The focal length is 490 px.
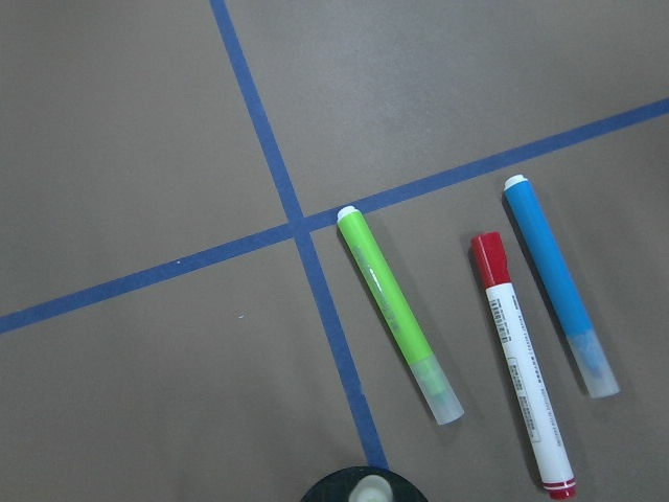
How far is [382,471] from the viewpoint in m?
0.256

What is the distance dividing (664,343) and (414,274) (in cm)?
14.7

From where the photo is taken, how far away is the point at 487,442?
264mm

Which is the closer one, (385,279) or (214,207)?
(385,279)

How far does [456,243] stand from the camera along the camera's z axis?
0.967 feet

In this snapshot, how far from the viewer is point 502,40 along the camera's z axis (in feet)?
1.092

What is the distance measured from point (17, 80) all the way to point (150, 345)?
21.0cm

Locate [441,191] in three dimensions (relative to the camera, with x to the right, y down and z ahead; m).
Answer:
(0.067, -0.038, 0.303)

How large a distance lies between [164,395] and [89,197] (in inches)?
5.27

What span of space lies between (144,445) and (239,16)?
284 mm

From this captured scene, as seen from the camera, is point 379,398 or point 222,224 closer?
point 379,398

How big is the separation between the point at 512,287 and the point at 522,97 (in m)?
0.132

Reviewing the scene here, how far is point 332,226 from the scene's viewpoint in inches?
11.75

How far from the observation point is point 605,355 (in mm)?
275

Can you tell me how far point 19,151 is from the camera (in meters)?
0.315

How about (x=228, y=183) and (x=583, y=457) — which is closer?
(x=583, y=457)

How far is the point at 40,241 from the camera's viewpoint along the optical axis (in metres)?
0.298

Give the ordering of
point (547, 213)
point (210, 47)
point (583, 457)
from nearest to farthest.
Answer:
point (583, 457), point (547, 213), point (210, 47)

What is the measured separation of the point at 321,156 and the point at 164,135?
0.104 metres

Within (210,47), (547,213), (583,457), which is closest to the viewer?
(583,457)

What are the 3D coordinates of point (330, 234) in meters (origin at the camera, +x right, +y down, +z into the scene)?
(-0.002, -0.011, 0.297)

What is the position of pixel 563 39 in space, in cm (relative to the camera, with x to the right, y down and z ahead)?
(15.8, -14.7, 33.3)

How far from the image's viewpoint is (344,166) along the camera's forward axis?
0.309m
